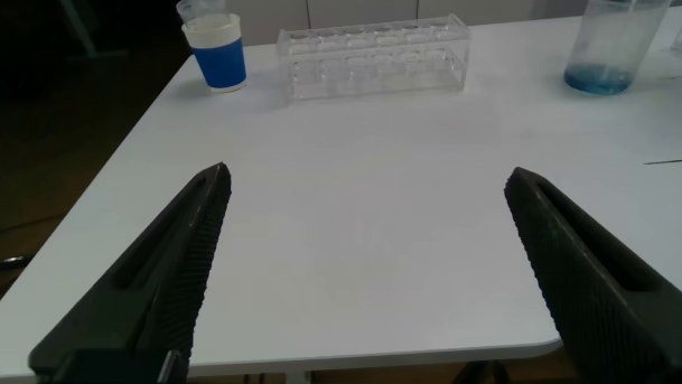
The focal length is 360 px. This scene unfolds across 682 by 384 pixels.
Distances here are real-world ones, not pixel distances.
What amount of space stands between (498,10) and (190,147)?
1.101 meters

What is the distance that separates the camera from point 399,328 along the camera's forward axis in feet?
0.777

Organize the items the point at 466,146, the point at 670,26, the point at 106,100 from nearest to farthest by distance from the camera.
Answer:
the point at 466,146
the point at 670,26
the point at 106,100

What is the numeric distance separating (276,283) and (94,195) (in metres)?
0.237

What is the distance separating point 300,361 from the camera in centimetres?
22.8

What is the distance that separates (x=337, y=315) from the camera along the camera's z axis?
248 millimetres

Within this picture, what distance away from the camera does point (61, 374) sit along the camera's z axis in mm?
57

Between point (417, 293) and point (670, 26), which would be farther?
point (670, 26)

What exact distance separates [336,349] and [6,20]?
358.2cm

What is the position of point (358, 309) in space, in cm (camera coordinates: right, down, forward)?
(1.2, 8.1, 24.9)

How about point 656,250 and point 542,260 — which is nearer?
point 542,260

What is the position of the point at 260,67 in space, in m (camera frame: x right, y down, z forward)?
(-0.131, -0.202, 0.583)

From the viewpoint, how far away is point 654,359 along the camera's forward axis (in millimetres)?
63

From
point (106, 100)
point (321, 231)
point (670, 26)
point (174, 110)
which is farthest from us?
point (106, 100)

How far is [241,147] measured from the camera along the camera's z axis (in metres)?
0.413

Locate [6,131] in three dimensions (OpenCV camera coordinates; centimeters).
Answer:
(-202.8, -36.6, 213.1)

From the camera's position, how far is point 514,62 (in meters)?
0.531

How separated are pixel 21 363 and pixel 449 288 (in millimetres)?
292

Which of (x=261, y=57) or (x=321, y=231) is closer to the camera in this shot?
(x=321, y=231)

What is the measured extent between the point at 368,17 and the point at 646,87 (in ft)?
3.427

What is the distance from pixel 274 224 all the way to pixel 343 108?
0.208 metres

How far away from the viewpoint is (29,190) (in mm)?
1667

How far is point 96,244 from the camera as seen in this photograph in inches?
12.34
